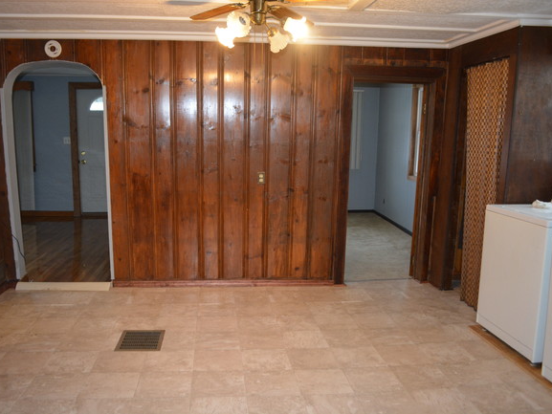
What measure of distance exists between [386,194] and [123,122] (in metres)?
5.25

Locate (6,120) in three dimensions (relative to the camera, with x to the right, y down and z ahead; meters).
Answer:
(-2.63, -0.84, 4.24)

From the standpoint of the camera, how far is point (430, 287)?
460 cm

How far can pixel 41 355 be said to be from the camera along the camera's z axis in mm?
3086

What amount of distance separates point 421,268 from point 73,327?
3444mm

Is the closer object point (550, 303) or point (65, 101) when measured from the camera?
point (550, 303)

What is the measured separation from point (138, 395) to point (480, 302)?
2.70m

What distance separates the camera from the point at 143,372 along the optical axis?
2.90 m

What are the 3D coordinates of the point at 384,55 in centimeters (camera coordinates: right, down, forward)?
(108, -151, 439)

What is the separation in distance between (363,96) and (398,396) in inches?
259

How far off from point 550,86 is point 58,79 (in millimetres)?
7121

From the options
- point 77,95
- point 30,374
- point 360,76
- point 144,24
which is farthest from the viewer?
point 77,95

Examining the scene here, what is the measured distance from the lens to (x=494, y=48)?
3.71 m

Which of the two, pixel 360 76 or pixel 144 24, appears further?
pixel 360 76

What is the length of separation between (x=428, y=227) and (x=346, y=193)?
0.97 metres

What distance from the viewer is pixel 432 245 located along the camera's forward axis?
466cm

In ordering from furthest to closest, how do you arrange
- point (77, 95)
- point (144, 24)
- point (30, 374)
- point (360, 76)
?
point (77, 95), point (360, 76), point (144, 24), point (30, 374)

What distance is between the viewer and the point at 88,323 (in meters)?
3.60

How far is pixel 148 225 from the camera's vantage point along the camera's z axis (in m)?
4.42

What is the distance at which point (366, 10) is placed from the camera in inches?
128

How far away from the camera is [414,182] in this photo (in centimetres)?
681

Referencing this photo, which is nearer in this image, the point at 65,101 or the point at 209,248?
the point at 209,248

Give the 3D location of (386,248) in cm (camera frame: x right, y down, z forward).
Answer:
(155, 57, 613)
